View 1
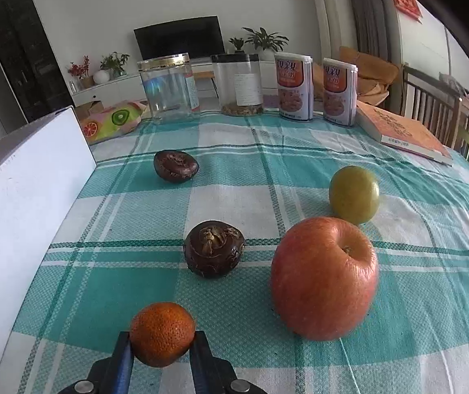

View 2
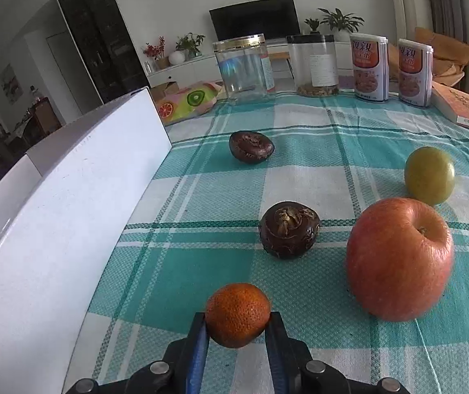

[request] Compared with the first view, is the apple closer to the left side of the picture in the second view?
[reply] No.
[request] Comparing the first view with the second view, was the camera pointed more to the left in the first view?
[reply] No.
